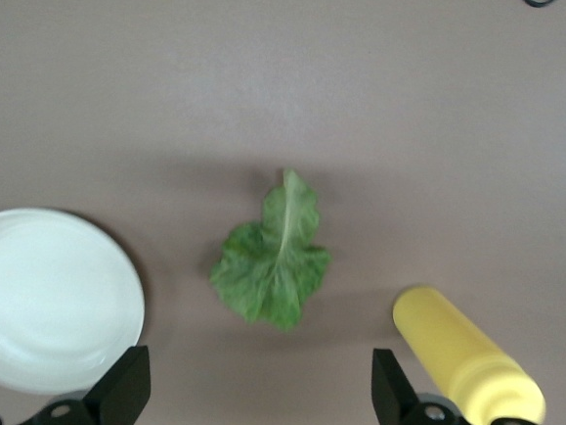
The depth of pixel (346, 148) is 15.5 in.
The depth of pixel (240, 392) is 17.6 in.
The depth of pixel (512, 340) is 17.9 in.
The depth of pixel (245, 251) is 15.7 in.
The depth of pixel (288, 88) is 14.9 in.
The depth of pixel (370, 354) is 17.6 in.
